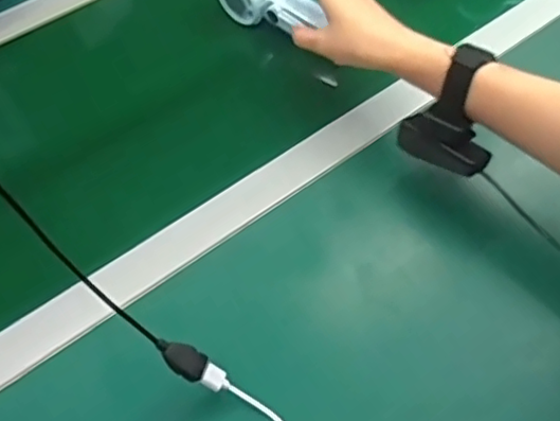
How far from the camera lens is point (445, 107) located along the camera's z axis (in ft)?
1.556

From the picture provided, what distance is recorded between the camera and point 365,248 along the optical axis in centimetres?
50.5

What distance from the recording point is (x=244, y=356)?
0.464 metres

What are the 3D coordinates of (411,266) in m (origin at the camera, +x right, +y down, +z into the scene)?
(0.100, 0.043, 0.489)

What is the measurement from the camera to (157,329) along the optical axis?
474mm

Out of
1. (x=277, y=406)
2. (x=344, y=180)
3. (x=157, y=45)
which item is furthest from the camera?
(x=157, y=45)

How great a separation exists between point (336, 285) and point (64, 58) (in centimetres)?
55.5

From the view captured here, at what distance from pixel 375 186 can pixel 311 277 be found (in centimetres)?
11.4

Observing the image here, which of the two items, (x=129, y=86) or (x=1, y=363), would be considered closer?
(x=1, y=363)

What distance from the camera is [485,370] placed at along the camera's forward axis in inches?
17.54

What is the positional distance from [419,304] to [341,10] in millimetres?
240

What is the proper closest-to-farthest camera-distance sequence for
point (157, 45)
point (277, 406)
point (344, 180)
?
1. point (277, 406)
2. point (344, 180)
3. point (157, 45)

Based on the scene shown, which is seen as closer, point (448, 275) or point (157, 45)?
point (448, 275)

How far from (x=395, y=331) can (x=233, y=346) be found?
0.379ft

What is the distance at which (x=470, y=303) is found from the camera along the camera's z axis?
0.468 metres

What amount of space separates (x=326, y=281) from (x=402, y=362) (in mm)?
81

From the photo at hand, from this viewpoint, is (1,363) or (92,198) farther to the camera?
(92,198)

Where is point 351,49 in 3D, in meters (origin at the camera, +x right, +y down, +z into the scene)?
(0.057, -0.126, 0.500)

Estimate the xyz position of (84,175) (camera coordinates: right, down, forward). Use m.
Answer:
(-0.248, -0.046, 0.858)

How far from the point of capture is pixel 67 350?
48.6 centimetres

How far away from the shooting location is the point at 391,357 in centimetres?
45.9

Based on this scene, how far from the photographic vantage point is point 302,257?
0.498 m

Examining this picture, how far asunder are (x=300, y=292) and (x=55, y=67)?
54.4cm
